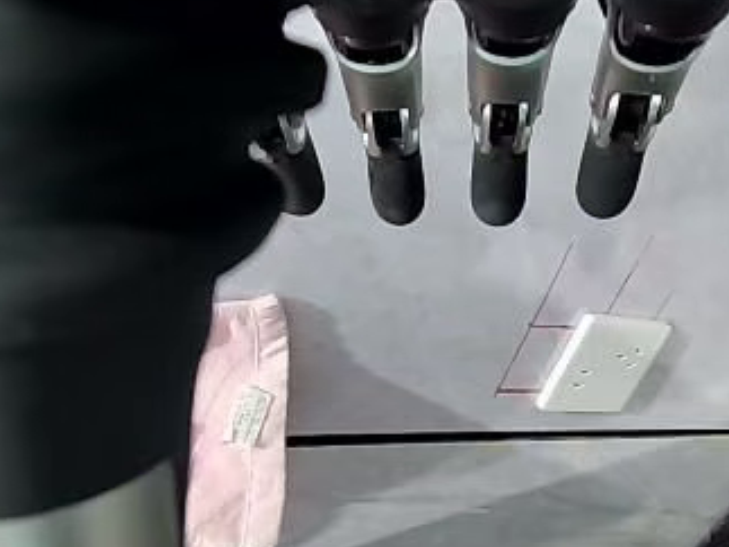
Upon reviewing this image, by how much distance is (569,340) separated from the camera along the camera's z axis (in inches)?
19.67

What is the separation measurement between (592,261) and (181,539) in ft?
1.381

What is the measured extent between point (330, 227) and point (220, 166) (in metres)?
0.328

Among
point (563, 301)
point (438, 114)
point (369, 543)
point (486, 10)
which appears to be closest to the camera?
point (486, 10)

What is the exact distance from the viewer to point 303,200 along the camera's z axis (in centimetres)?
18.5

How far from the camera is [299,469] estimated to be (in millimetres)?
485

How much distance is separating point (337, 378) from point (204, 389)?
104mm

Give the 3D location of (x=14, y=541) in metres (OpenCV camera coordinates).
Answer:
(-0.031, 0.024, 0.066)

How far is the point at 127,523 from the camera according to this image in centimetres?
7.1

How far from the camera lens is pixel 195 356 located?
0.074 metres

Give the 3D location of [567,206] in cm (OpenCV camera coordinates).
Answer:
(12.4, -4.1, 43.2)

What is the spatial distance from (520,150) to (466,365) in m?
0.321

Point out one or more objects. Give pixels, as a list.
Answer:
- wall plate [605,362]

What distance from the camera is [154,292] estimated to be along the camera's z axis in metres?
0.065

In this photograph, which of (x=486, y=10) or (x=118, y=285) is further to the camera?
(x=486, y=10)

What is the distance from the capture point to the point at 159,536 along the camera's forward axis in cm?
7.6

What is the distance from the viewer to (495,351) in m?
0.485

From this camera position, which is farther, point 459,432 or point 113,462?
point 459,432
